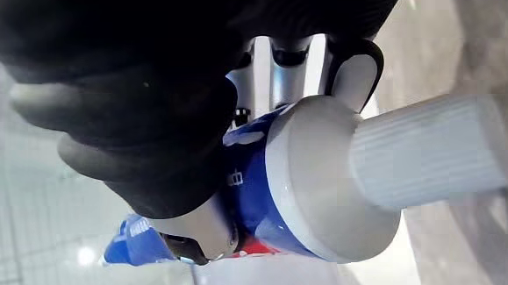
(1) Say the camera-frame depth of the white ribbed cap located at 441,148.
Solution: It's 6.2 cm away.
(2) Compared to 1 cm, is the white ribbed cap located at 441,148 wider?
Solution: Yes
